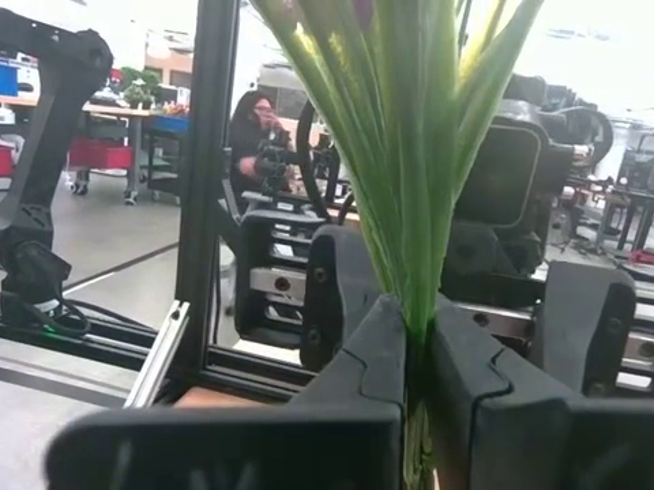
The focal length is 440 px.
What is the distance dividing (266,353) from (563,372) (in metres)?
0.535

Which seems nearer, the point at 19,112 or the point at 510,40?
the point at 510,40

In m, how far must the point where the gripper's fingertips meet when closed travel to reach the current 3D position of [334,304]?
0.055

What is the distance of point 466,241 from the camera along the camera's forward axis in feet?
0.556

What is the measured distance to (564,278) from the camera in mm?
140

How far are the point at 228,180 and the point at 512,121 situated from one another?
1.291 ft

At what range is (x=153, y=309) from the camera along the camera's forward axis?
96.59 inches

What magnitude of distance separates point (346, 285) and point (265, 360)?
1.549 ft

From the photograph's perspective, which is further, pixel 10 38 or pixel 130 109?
pixel 130 109

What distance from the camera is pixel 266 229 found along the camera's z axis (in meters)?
0.185

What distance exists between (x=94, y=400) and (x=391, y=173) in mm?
1920

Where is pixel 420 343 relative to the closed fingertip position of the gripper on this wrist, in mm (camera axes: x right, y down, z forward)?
(-2, 2, -20)

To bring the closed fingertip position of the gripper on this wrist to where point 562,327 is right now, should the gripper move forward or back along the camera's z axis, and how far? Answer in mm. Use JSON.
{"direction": "forward", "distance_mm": 25}

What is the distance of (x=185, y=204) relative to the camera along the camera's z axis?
0.509 metres

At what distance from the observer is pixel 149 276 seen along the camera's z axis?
286.3cm

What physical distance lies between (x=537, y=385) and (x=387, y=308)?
37 mm

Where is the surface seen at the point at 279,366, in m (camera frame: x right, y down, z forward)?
(-0.059, 0.158, 0.581)

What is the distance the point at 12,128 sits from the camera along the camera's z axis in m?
3.440

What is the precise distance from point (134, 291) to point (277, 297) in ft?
8.852

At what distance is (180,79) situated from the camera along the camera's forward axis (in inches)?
172.41

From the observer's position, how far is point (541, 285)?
159mm

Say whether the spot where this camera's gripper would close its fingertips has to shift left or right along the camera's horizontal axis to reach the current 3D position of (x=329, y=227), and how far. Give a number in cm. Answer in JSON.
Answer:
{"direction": "left", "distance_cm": 2.0}

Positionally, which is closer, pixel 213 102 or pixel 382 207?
pixel 382 207

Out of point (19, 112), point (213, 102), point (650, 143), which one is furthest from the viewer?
point (650, 143)

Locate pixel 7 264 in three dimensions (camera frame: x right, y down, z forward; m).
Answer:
(-0.398, 0.025, 0.589)

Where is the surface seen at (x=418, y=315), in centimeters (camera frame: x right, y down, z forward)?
(1.9, 1.4, 8.8)

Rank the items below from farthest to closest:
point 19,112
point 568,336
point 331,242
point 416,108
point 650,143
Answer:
point 650,143
point 19,112
point 331,242
point 568,336
point 416,108
